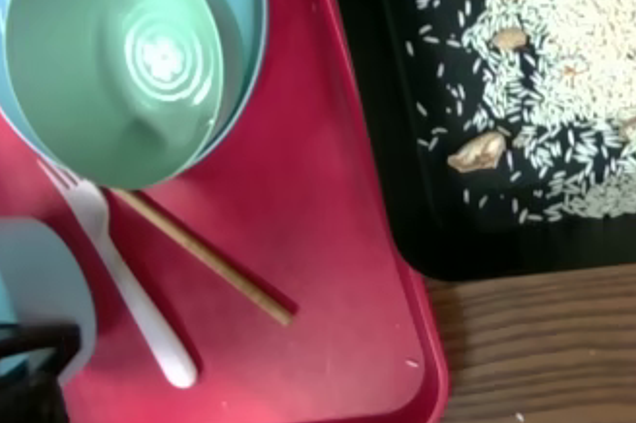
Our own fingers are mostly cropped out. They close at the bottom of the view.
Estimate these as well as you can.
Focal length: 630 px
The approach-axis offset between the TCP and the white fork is 23.2cm.
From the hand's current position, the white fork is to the left.
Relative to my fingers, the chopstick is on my left.
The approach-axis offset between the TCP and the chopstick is 23.8cm.
